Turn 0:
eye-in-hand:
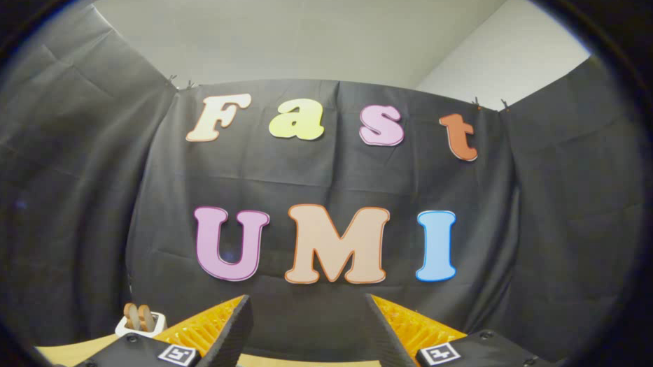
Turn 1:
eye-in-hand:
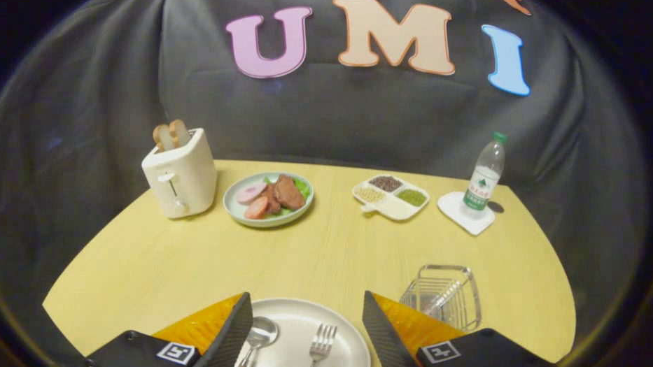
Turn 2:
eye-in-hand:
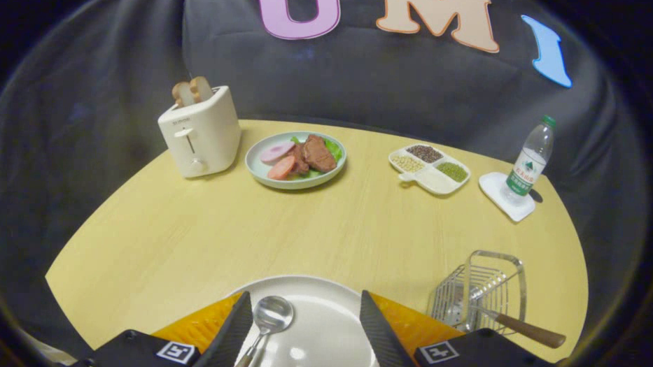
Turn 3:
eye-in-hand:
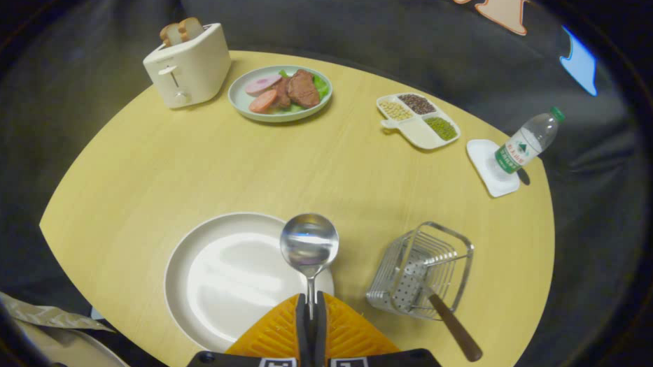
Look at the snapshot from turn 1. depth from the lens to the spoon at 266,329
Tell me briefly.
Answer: Estimated at 229 mm.
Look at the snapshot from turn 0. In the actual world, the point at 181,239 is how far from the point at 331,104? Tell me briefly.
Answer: ~896 mm
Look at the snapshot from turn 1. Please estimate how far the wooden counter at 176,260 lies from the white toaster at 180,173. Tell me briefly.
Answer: Estimated: 202 mm.
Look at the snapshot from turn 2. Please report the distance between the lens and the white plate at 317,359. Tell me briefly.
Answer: 167 mm.
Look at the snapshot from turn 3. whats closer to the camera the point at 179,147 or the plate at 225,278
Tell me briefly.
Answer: the plate at 225,278
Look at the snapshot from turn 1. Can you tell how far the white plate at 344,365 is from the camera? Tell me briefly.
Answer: Approximately 187 mm.
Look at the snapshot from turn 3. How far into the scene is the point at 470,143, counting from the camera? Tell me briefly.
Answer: It's 398 mm away.
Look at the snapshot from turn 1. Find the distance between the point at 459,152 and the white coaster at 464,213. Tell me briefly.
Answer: Roughly 291 mm in a straight line.
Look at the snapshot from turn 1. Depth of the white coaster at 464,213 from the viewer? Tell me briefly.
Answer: The camera is 449 mm from the white coaster at 464,213.
